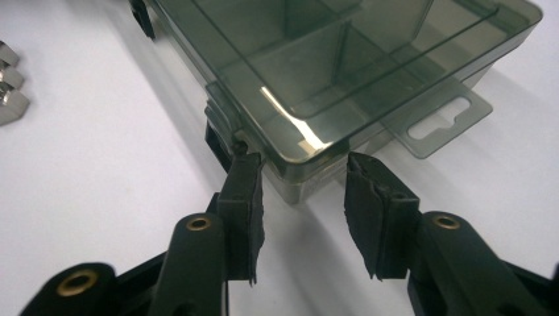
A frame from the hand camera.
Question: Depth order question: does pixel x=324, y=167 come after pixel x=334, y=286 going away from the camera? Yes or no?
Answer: no

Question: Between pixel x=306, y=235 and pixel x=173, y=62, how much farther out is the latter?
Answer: about 5.2 centimeters

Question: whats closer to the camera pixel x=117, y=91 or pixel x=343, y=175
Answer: pixel x=343, y=175

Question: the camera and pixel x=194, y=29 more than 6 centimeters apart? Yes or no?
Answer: yes

